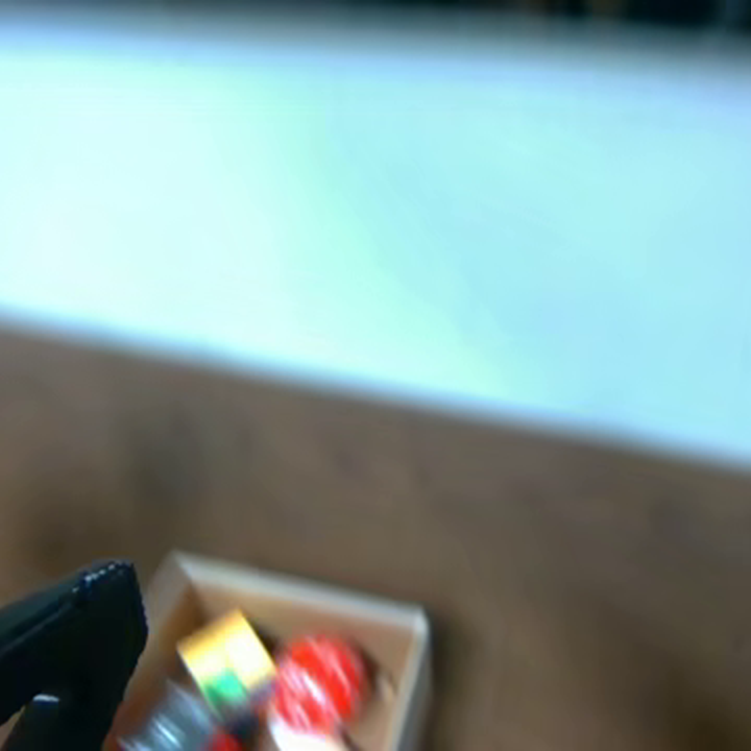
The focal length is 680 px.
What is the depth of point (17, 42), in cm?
62.5
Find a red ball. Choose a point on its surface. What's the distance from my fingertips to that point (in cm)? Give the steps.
Where the fingertips would meet: pixel (451, 621), depth ≈ 9.5 cm
Red ball: pixel (322, 687), depth ≈ 44.3 cm
Forward = object depth − fingertip depth = 44.3 − 9.5 = 34.8 cm
Right of the fingertips ≈ -8.6 cm
Down from the fingertips ≈ 17.2 cm
Straight-line distance = √(forward² + right² + down²) = √(34.8² + (-8.6)² + 17.2²) = 39.8 cm
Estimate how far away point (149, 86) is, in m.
0.616
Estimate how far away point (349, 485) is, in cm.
66.8
